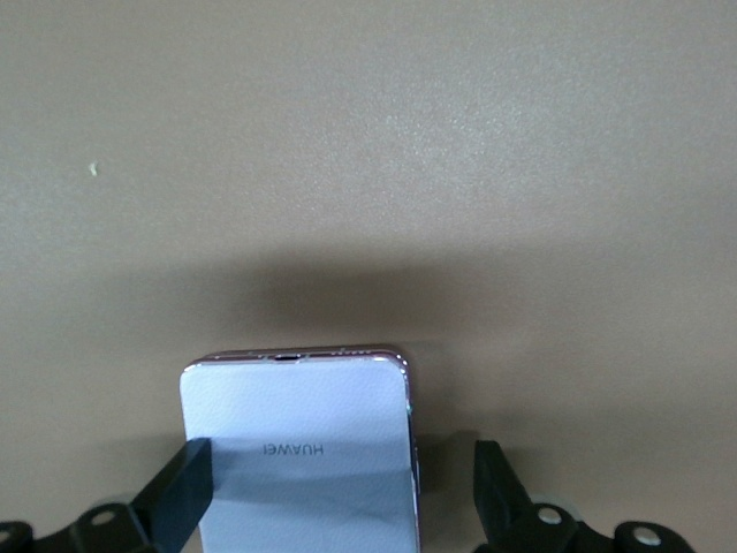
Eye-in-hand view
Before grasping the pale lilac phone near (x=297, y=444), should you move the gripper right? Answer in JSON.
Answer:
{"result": false}
